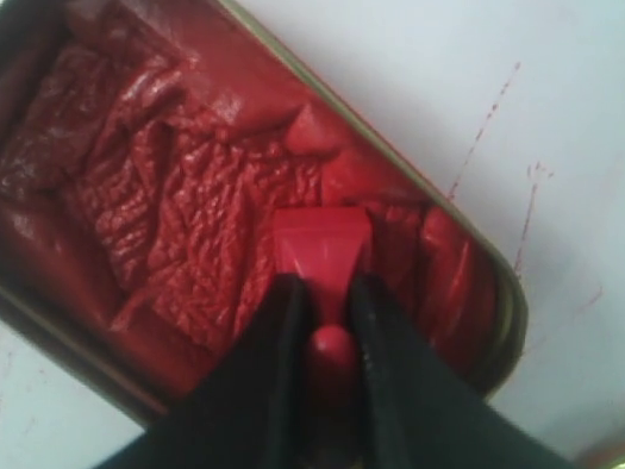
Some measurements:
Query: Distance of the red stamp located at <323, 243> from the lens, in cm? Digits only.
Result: 11.7
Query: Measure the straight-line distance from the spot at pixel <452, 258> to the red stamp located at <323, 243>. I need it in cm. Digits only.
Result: 4.1
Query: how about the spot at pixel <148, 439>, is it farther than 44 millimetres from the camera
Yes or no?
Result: Yes
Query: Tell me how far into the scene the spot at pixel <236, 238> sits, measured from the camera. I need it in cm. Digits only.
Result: 13.8
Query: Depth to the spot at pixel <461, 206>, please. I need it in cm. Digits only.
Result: 14.6
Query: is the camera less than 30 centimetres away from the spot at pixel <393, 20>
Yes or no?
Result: Yes
